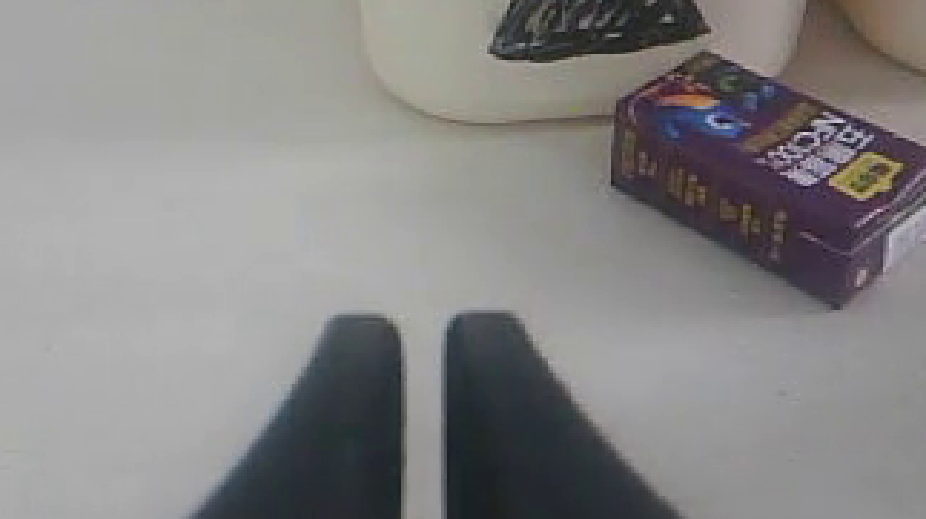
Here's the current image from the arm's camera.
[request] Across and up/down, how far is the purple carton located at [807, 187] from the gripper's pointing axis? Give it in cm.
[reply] You'd move 10.4 centimetres right and 9.3 centimetres down.
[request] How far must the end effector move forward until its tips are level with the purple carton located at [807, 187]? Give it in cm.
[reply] Around 25.9 centimetres forward.
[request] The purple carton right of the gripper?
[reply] Yes.
